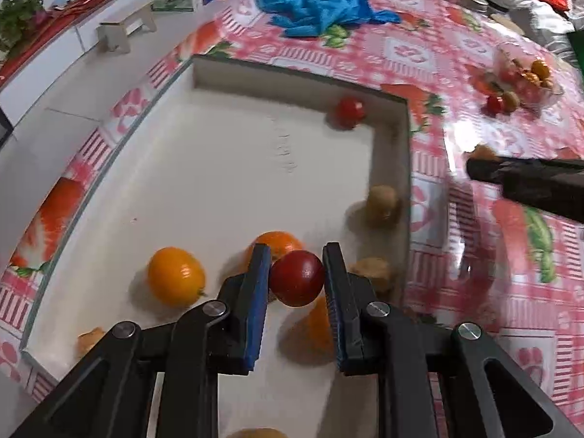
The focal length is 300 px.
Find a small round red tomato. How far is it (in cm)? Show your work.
Position in the image: (295, 279)
Edge pixels: (277, 298), (317, 257)
Apparent span = sqrt((317 - 277)^2 + (298 - 257)^2) = 57 px
Physical span ≈ 2.2 cm
Depth = focal length * physical span / apparent span = 300 * 2.2 / 57 = 11.6 cm
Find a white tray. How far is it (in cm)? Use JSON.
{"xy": [236, 155], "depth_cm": 23.5}
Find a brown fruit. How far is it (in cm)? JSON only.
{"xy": [376, 268], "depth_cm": 16.6}
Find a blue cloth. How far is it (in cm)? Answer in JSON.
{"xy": [306, 12], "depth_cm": 37.8}
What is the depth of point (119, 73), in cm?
118.7
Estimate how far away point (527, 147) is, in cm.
27.9
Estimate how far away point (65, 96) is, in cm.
107.2
